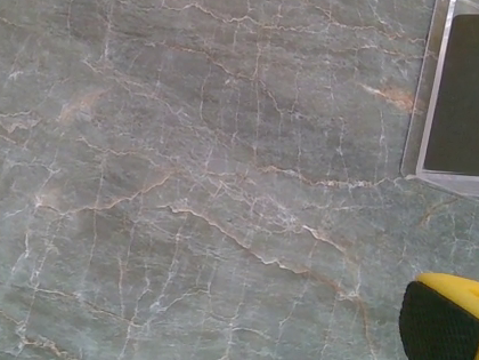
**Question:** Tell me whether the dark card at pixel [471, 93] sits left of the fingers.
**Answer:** No

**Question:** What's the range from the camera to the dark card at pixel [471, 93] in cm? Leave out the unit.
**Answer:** 21.6

